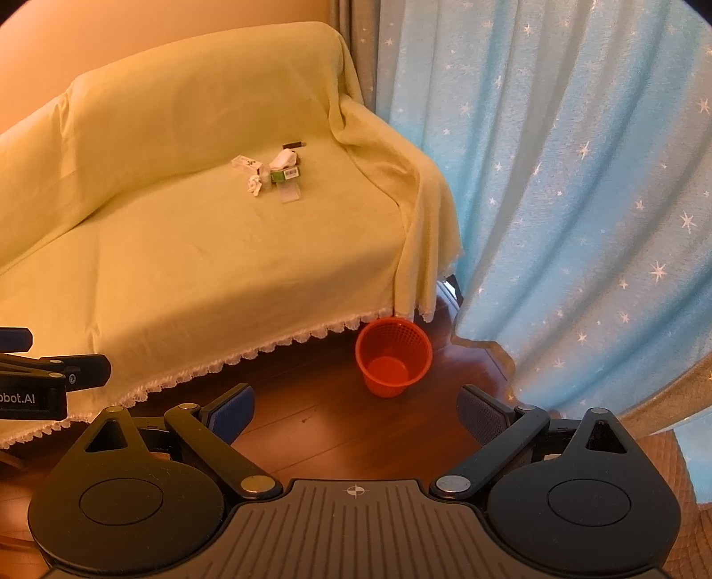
From the look of it, the point at column 390, row 486 is 0.05 metres from the camera.
The point at column 282, row 411 appears at a camera distance of 0.96 metres.
Relative to the camera, the point at column 281, row 324 sits at a depth of 0.83 metres.
